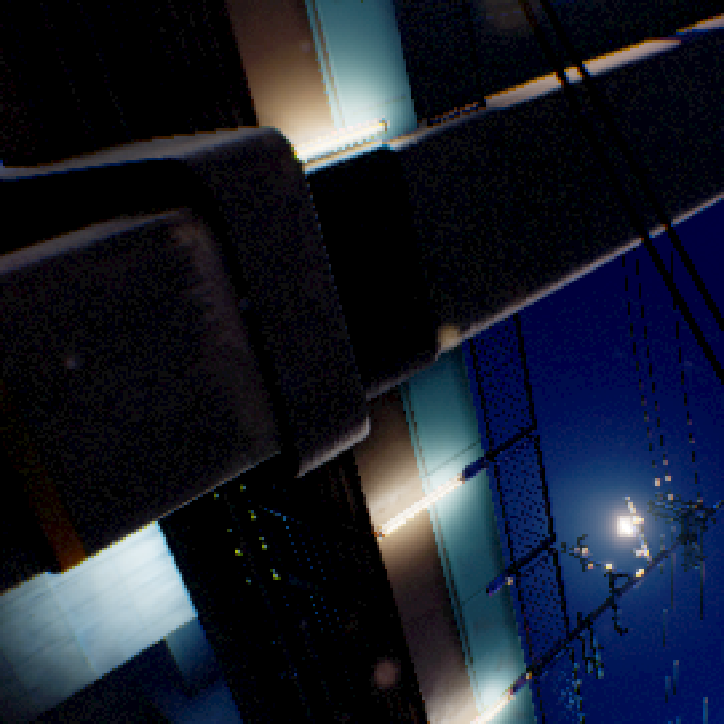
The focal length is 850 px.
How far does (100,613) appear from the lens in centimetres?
2030

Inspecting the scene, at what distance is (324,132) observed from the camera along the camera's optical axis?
11985 mm

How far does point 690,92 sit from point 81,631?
17.4 meters

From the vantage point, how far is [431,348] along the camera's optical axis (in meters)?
12.7

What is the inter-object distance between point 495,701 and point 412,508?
16.6ft

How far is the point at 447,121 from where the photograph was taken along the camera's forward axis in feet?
42.9

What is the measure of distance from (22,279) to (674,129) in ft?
38.0

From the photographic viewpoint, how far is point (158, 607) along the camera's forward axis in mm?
21234

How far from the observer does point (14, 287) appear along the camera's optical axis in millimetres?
9161

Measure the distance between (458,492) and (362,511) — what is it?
1688mm

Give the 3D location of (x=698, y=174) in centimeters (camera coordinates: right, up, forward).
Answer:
(640, 338, 1632)

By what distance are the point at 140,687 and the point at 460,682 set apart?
11.6 meters

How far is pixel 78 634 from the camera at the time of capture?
65.7 ft

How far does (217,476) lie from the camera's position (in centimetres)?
1080

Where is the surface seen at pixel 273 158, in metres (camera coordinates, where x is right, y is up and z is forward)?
(-0.99, 2.29, 10.69)

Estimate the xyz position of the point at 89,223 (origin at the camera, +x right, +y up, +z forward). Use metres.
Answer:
(-3.46, 1.67, 11.70)

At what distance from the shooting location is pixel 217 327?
10496 mm

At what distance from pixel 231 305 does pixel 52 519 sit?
3.20 metres
